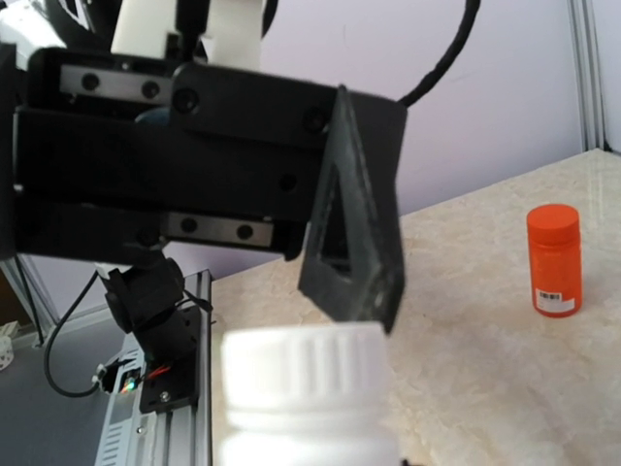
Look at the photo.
Looking at the picture, what's the actual width of the orange capped bottle?
[a] 51mm
[b] 110mm
[c] 34mm
[d] 75mm
Answer:
a
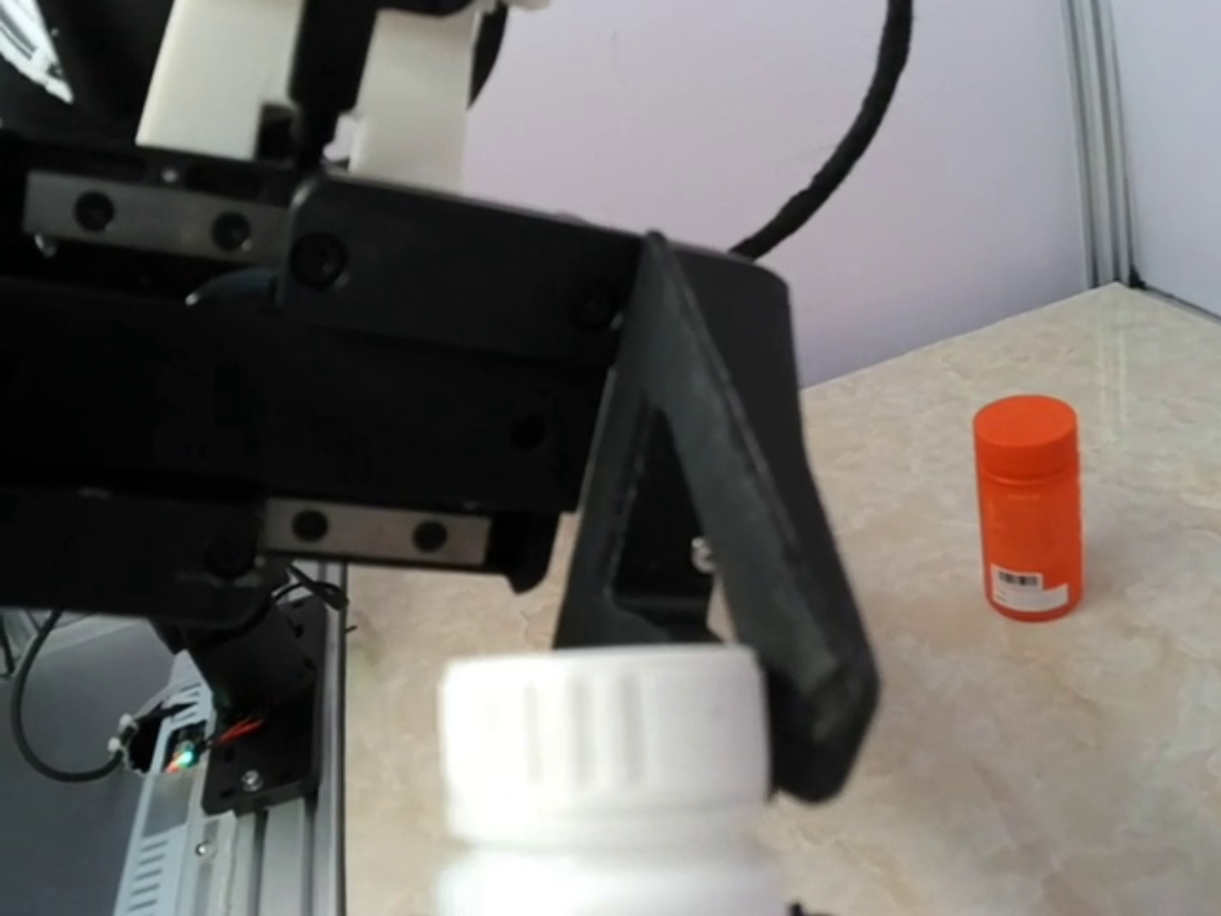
Looking at the picture, what's the actual width of the orange bottle at column 1029, row 504?
[a] 28mm
[b] 51mm
[c] 15mm
[d] 94mm
Answer:
b
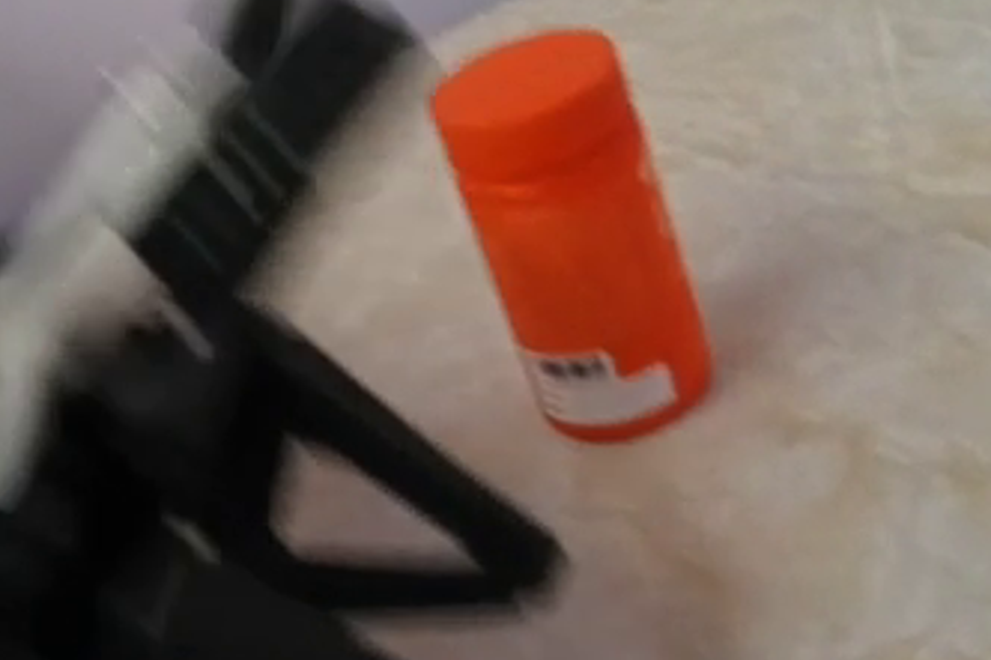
Looking at the picture, what's the actual width of the orange plastic pill bottle?
[a] 51mm
[b] 31mm
Answer:
a
